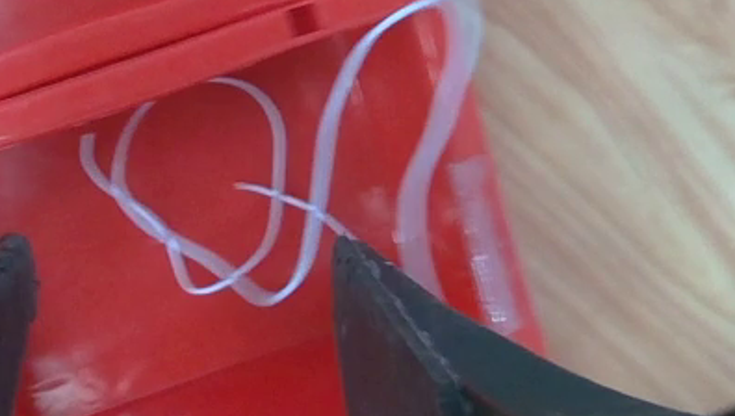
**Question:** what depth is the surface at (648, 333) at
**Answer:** about 31.5 centimeters

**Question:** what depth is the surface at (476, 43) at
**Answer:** about 27.8 centimeters

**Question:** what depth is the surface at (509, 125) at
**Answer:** about 28.7 centimeters

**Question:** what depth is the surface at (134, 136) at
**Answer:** about 25.1 centimeters

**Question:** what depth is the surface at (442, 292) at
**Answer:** about 22.3 centimeters

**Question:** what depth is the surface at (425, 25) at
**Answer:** about 19.1 centimeters

